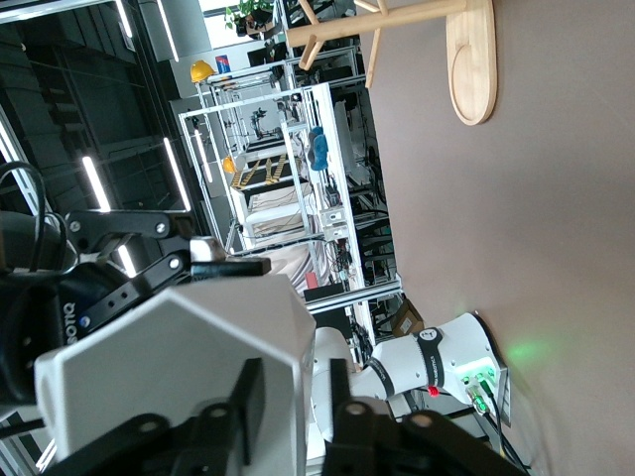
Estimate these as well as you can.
<question>Determine whether the spot @ (180, 368) is positioned at a distance of less than 10 centimeters from the camera. (Y/N)</question>
<answer>N</answer>
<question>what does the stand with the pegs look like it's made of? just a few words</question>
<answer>light-coloured wood</answer>
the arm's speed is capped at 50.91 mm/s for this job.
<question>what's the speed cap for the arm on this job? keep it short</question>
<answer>50.91 mm/s</answer>
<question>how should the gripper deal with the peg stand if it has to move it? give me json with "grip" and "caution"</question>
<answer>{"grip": "hold it by the main post", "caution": "go gently and don't catch the pegs on anything"}</answer>
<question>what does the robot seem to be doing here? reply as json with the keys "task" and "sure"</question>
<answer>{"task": "working at a table near a stand with pegs, maybe to hang or place something", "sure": false}</answer>
